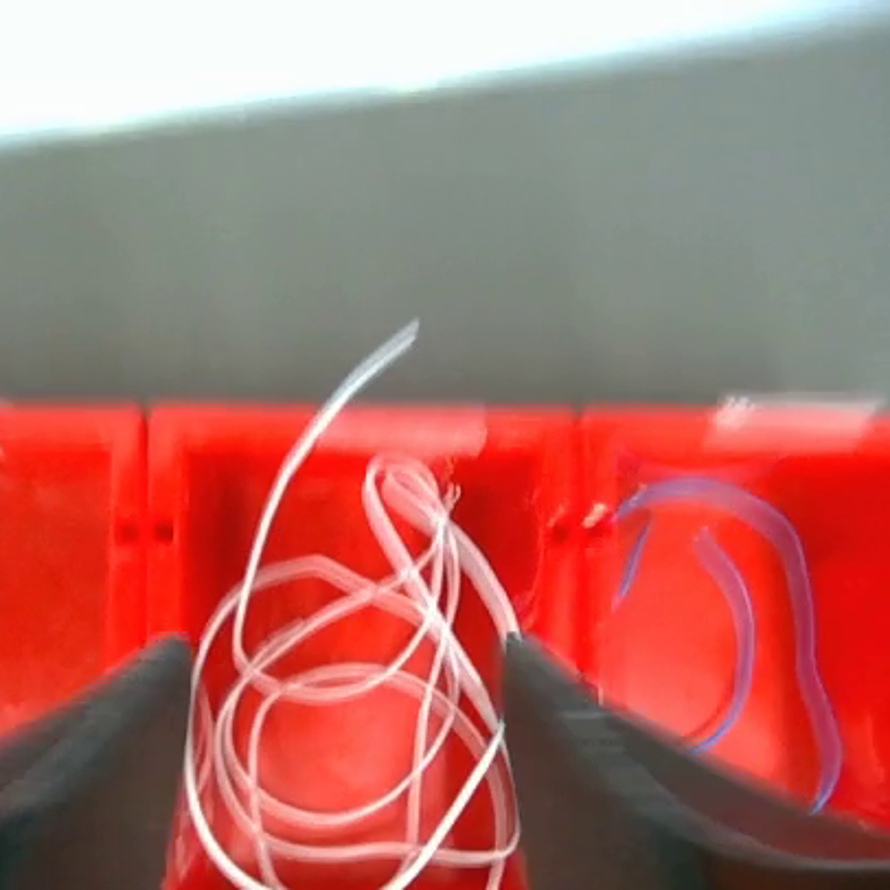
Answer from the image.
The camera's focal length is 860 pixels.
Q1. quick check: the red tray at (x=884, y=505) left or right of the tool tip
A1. Right

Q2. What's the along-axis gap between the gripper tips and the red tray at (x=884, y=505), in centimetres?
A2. 10.1 centimeters

